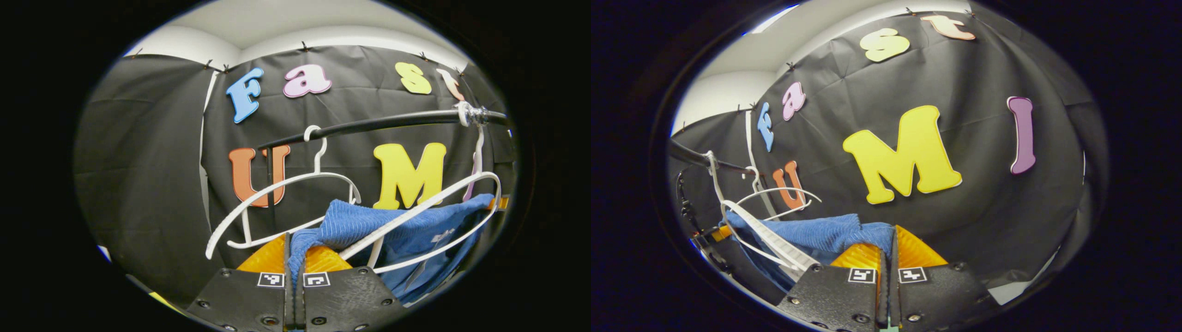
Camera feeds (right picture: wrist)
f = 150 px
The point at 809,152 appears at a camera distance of 62 centimeters.
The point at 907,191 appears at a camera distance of 50 centimeters.
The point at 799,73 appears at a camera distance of 58 centimeters.
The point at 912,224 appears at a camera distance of 52 centimeters.
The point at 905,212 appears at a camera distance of 52 centimeters.
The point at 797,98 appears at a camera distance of 60 centimeters.
